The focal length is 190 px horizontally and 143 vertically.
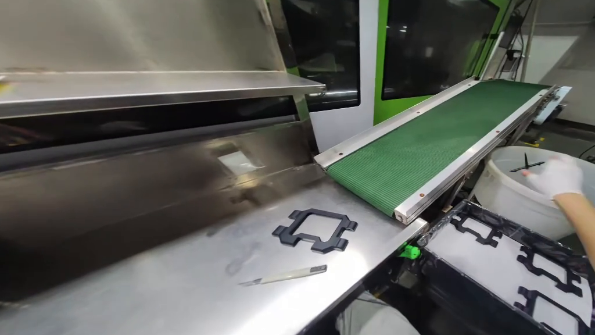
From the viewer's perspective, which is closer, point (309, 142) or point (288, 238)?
point (288, 238)

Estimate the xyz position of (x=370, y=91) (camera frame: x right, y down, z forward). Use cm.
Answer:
(28.3, -43.3, 78.5)

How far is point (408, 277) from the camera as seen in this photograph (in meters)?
0.91

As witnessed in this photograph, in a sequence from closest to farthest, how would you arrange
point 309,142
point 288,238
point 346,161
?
point 288,238 < point 346,161 < point 309,142

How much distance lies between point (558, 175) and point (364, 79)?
2.553 feet

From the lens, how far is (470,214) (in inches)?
23.26

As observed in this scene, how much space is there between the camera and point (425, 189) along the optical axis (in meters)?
0.41

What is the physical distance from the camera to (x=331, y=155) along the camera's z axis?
0.68 meters

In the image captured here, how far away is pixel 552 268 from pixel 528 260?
81mm

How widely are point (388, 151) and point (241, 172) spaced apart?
497mm

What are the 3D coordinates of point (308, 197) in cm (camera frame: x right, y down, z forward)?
(3.2, 13.1, 67.3)

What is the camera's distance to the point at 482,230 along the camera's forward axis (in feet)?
1.71

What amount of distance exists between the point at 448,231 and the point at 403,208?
39.9 centimetres

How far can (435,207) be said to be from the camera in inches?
28.04

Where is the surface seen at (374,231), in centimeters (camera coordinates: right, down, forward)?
(18.6, 23.0, 47.7)

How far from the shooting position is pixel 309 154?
842 mm

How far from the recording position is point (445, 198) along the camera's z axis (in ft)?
2.12

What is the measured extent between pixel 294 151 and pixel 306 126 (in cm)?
16.3

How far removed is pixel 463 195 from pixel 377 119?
1.42m

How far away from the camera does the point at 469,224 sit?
22.19 inches

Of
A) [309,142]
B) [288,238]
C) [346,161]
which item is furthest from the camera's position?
[309,142]

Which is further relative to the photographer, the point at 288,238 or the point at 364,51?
the point at 364,51
